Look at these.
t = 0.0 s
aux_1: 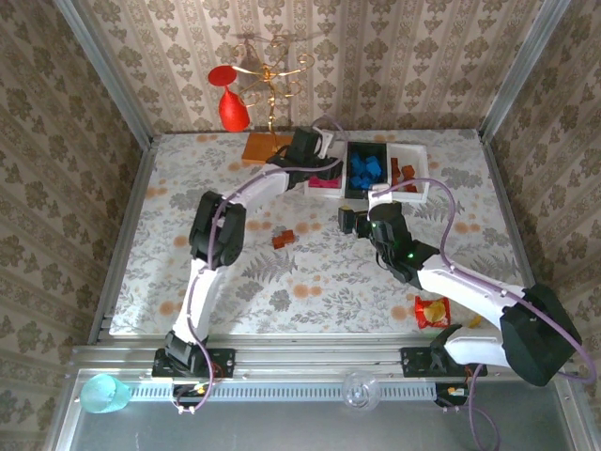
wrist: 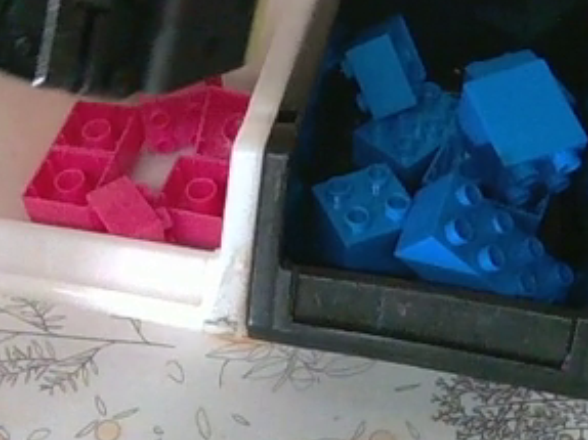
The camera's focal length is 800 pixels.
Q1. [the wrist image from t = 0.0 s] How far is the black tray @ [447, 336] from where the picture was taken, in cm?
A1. The black tray @ [447, 336] sits about 26.9cm away.

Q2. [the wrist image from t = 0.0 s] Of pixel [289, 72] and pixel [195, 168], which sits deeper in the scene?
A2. Looks like pixel [195, 168].

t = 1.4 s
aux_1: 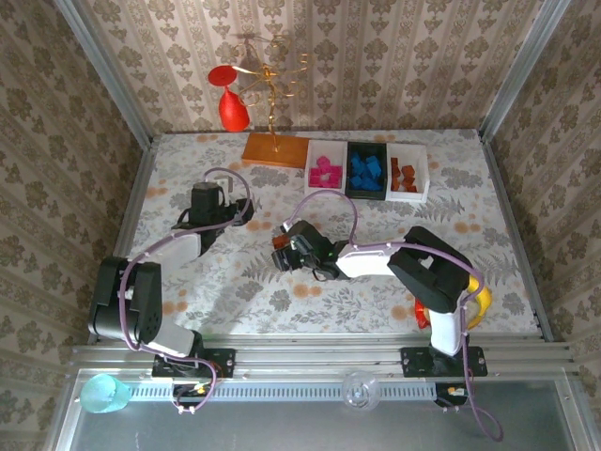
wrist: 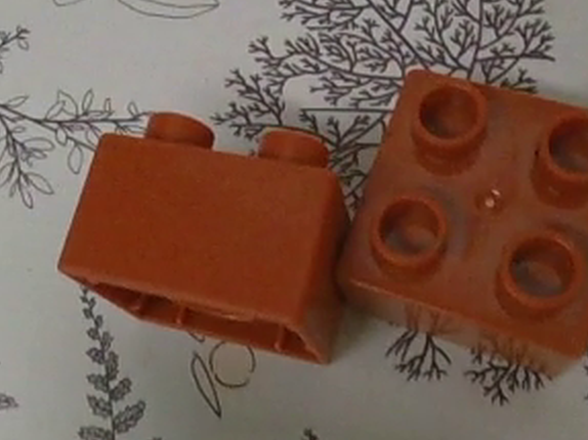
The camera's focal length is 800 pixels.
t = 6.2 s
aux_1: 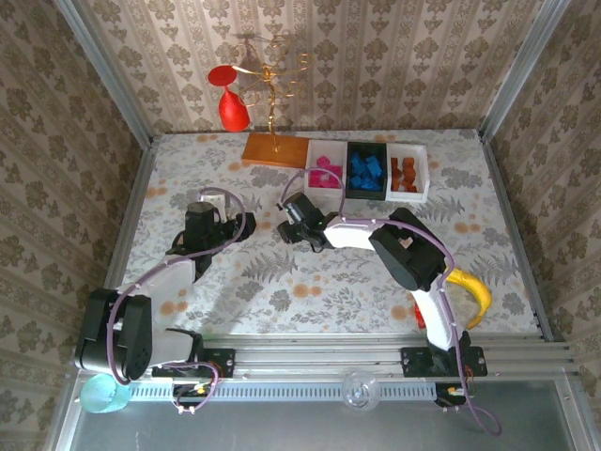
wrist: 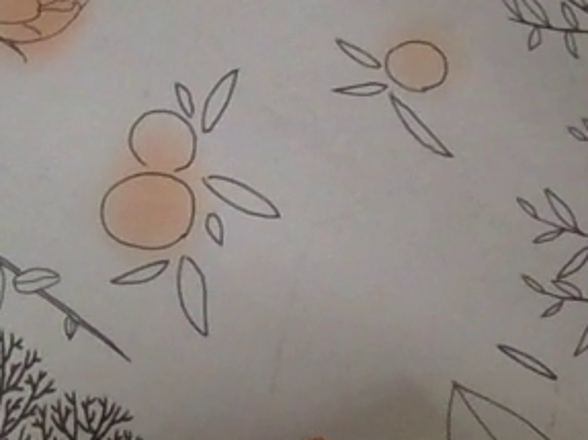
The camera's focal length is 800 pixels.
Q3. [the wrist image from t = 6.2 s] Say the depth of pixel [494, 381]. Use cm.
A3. 10.2cm.

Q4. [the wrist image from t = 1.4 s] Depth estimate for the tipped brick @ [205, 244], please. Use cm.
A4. About 9.5cm.

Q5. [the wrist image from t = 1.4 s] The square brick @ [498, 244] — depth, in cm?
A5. Its depth is about 10.0cm.

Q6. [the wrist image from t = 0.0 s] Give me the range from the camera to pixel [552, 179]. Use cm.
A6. 30.8cm.

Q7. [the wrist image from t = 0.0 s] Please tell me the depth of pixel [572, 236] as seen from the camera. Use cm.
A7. Depth: 29.9cm.

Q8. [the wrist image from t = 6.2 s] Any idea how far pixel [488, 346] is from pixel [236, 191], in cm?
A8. Straight line: 3.8cm.

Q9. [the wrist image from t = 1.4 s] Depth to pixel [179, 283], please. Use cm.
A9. Close to 9.4cm.

